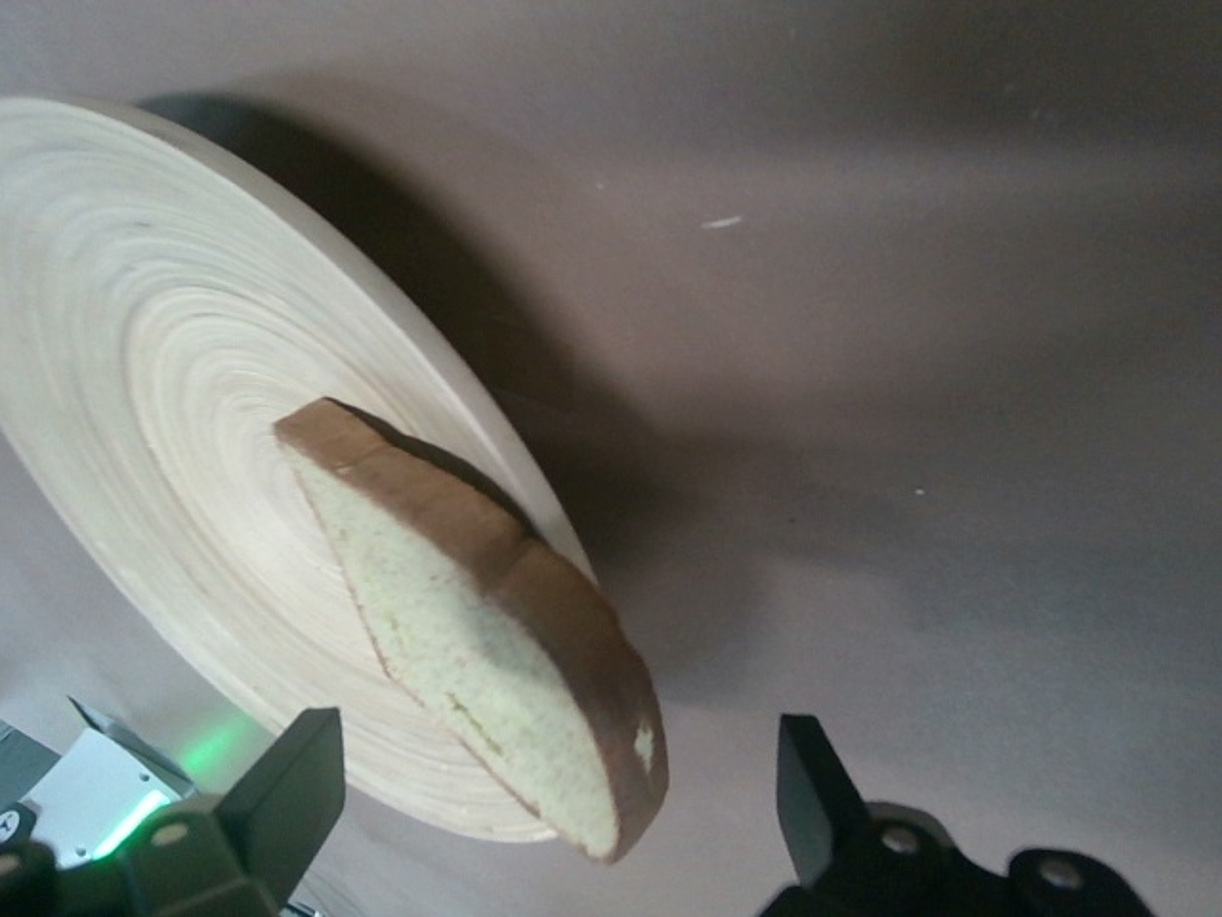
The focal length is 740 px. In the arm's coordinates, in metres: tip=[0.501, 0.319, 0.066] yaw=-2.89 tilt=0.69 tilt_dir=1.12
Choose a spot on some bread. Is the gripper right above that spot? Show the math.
Bread: at (510, 648)
Going straight down, the gripper lands at: (574, 720)
Error right in the image ~ -0.020 m
Error up in the image ~ 0.007 m
Image right, in the arm's axes = (cos(yaw), sin(yaw)) = (cos(-2.89), sin(-2.89)) = (-0.969, -0.249)
Image up, in the arm's axes = (-sin(yaw), cos(yaw)) = (0.249, -0.969)
Move = error right * image right + error up * image up = -0.020 * (-0.969, -0.249) + 0.007 * (0.249, -0.969) = (0.021, -0.002) m
New position = tip + move = (0.501, 0.319) + (0.021, -0.002) = (0.522, 0.317) m
Distance to move = sqrt(0.021**2 + (-0.002)**2) = 0.021 m
Lined up (within 0.02 m)? 0.021 >= 0.02, so no
